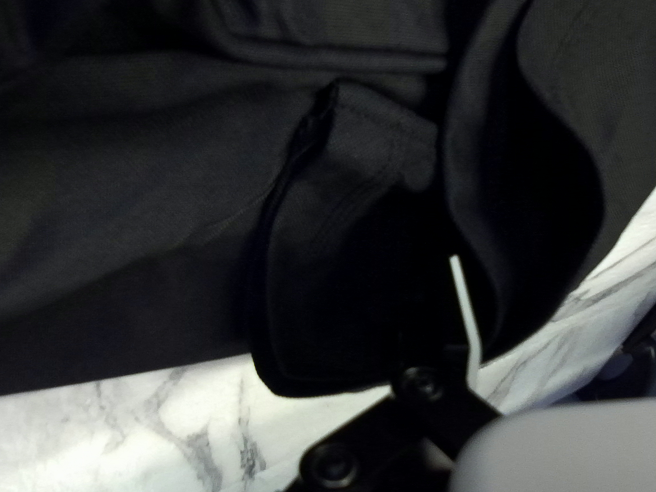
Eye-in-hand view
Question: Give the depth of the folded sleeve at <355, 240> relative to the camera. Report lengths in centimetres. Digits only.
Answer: 17.8

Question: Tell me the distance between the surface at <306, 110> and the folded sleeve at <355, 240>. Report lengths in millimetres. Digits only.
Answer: 44

